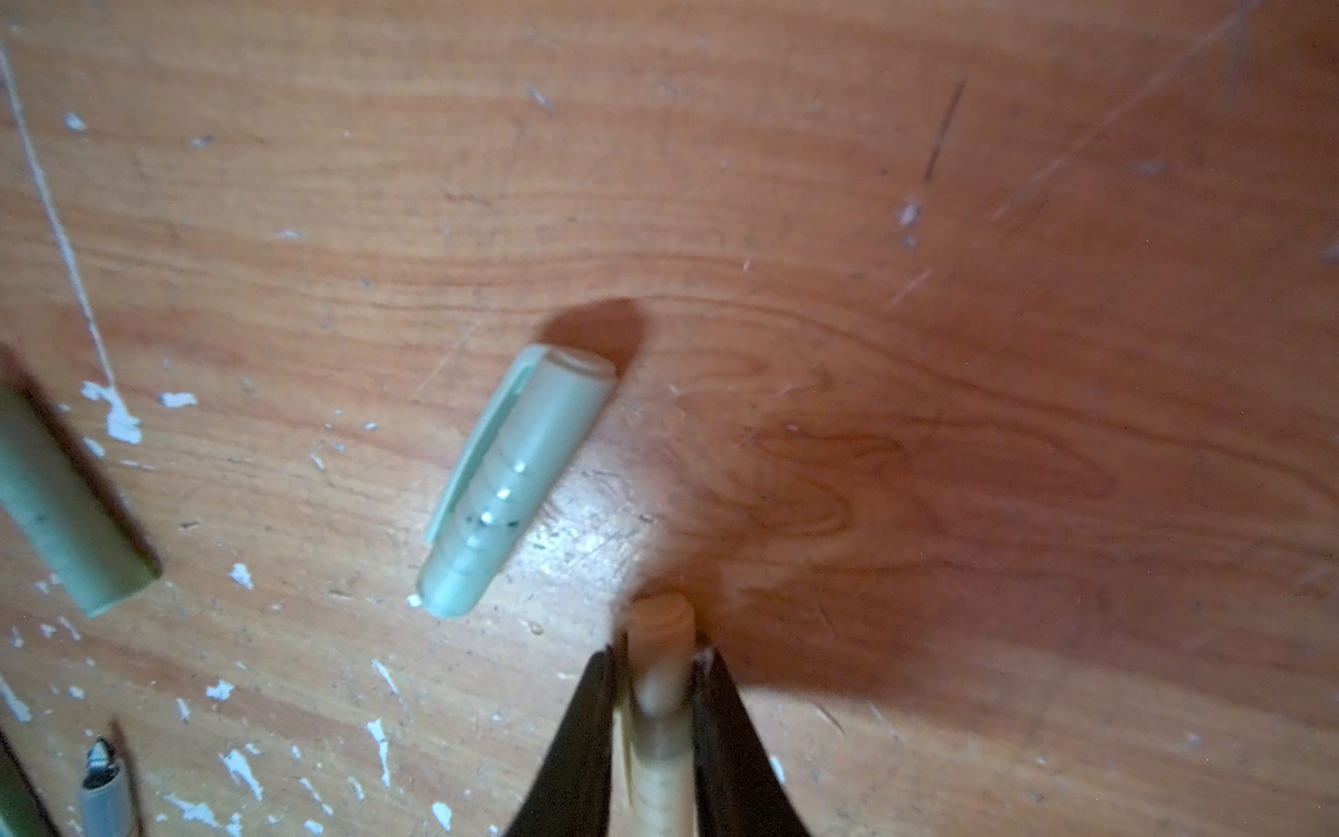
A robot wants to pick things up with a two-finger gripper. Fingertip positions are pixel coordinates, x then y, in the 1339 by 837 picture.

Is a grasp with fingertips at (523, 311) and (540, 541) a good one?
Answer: No

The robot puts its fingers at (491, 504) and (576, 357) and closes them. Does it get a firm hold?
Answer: No

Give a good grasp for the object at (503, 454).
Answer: [[421, 398], [598, 534]]

